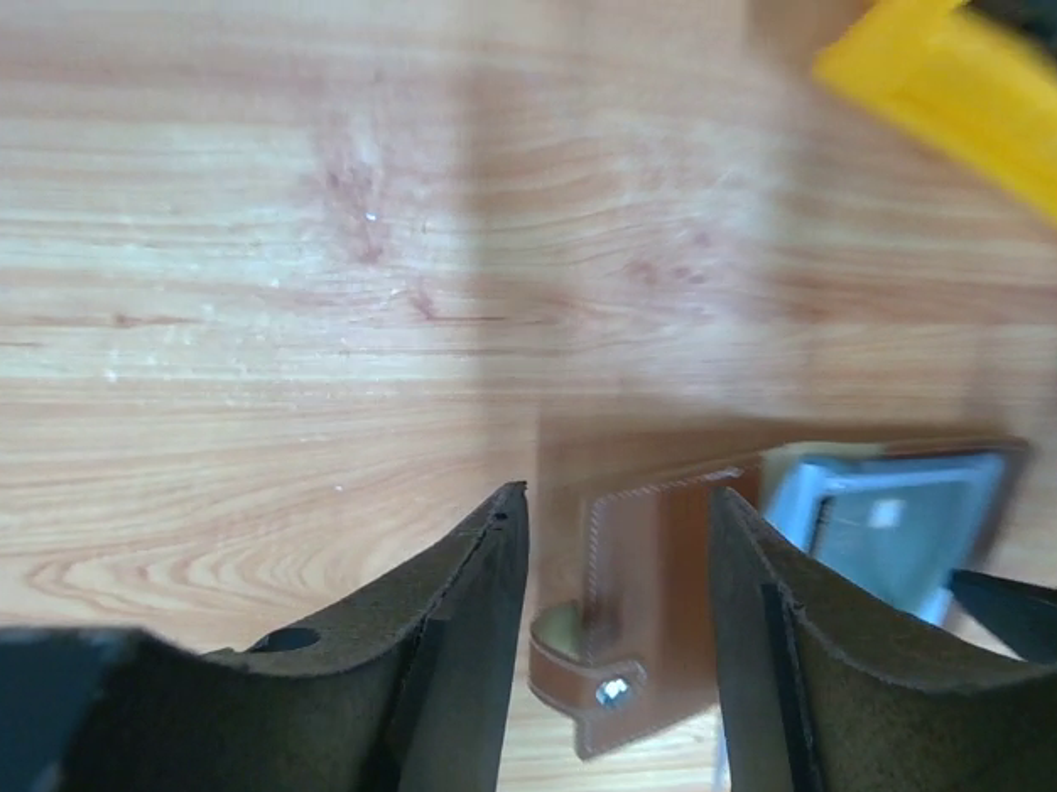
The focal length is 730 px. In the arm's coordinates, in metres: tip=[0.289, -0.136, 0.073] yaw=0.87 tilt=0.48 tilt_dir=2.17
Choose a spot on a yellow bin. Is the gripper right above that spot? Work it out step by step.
Yellow bin: pixel (1008, 127)
Where the gripper would land: (583, 371)
Offset right in the picture ≈ 0.090 m
Offset up in the picture ≈ 0.070 m
Picture right, in the arm's axes = (cos(yaw), sin(yaw)) = (cos(0.87), sin(0.87)) = (0.645, 0.764)
Picture up, in the arm's axes = (-sin(yaw), cos(yaw)) = (-0.764, 0.645)
Move = offset right * picture right + offset up * picture up = 0.090 * (0.645, 0.764) + 0.070 * (-0.764, 0.645) = (0.005, 0.114) m
Goal = tip + move = (0.289, -0.136) + (0.005, 0.114) = (0.294, -0.022) m
Distance to move = sqrt(0.005^2 + 0.114^2) = 0.114 m
Lined up (within 0.02 m)? 0.114 >= 0.02, so no
